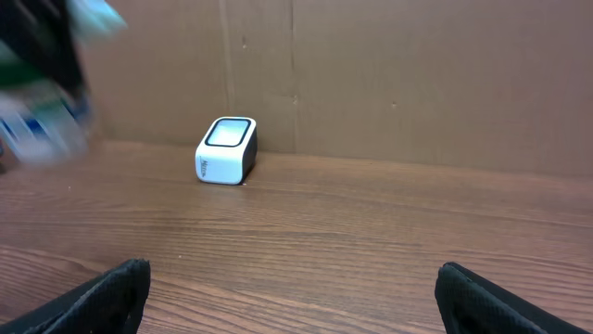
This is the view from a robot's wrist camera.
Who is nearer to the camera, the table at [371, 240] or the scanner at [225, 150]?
The table is closest.
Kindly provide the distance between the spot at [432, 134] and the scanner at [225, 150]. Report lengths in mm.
Somewhere around 387 mm.
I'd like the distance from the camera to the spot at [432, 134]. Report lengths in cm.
The spot at [432, 134] sits about 57.1 cm away.
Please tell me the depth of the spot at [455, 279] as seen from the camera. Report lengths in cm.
It's about 8.4 cm away.
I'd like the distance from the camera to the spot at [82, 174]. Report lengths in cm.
I'd say 58.8 cm.
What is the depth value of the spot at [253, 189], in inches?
Maybe 20.4 in.
